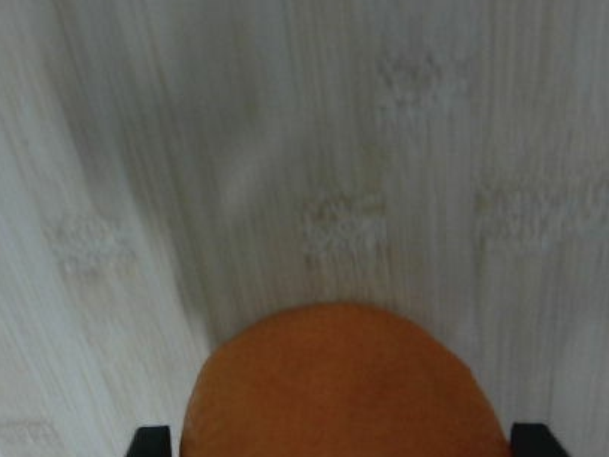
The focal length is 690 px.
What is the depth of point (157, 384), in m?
0.180
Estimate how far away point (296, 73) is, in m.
0.133
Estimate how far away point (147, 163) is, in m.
0.144
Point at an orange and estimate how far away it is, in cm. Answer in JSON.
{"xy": [344, 441], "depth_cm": 11.9}
